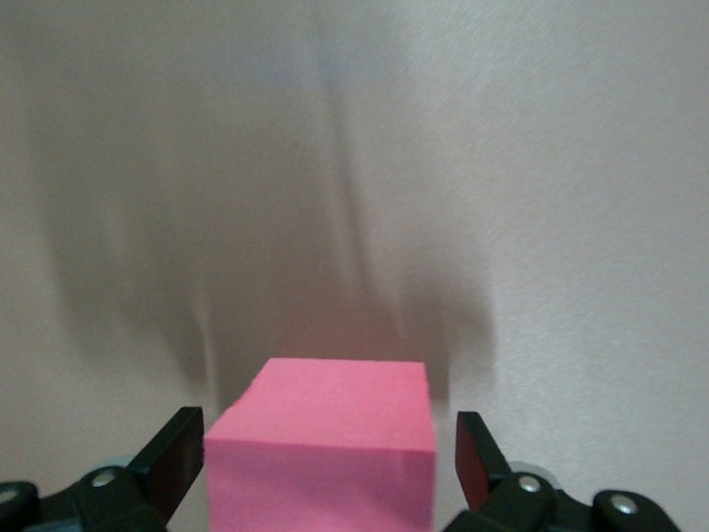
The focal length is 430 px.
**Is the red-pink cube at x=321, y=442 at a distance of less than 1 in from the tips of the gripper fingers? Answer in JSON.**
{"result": false}

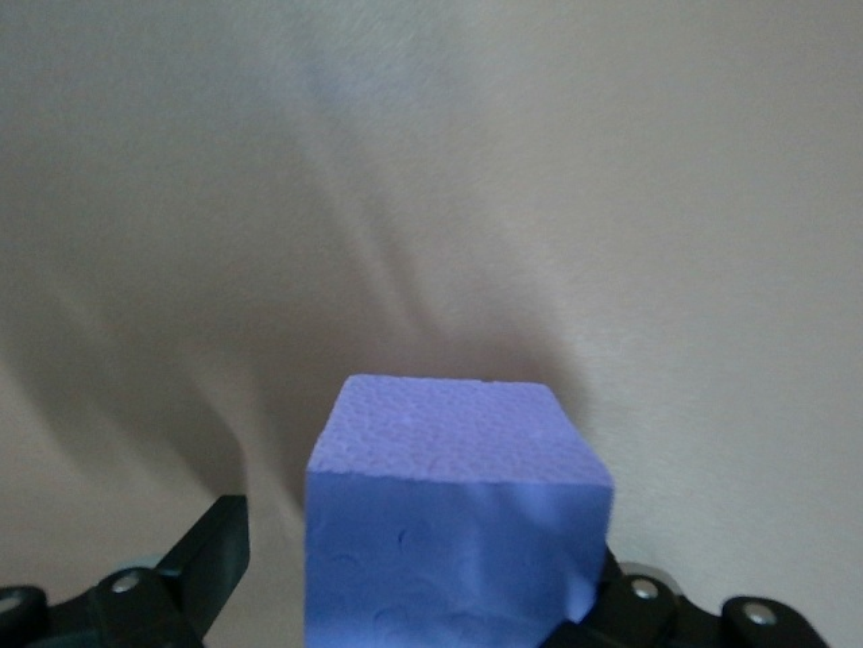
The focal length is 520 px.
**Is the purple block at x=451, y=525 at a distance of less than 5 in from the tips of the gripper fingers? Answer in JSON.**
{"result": true}

